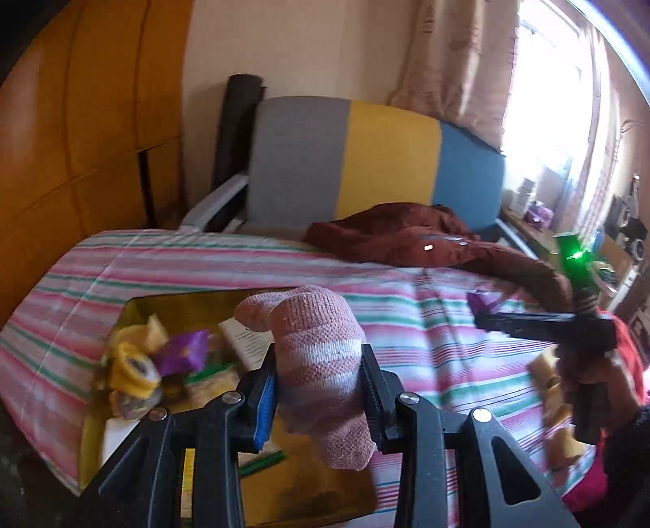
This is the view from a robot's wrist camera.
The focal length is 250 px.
Which of the point at (475, 318) and the point at (329, 405) is at the greater distance from the camera?
=> The point at (475, 318) is further away.
Give me the range from the camera to the point at (230, 306). [cm]
=> It's roughly 32.6 centimeters from the lens.
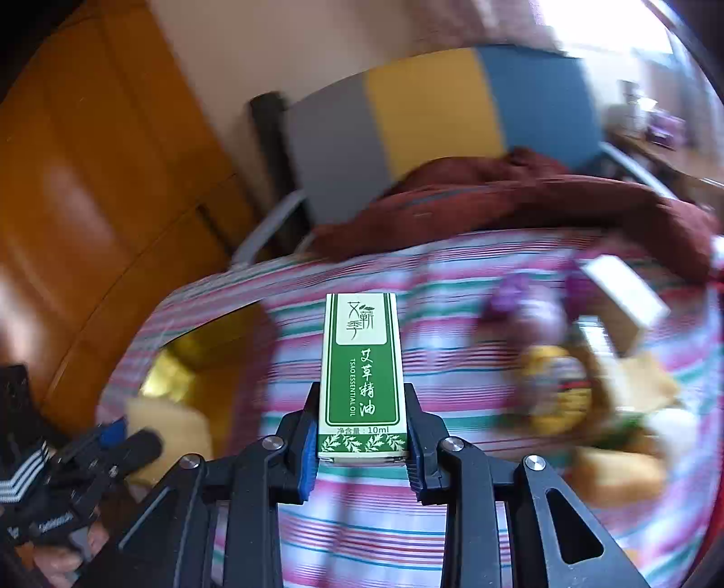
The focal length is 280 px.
Which of the point at (519, 369) and the point at (291, 223) is at the greater distance from the camera?
=> The point at (291, 223) is further away.
Give me the range from the camera to the point at (201, 215). [cm]
=> It's roughly 108.4 centimeters from the lens.
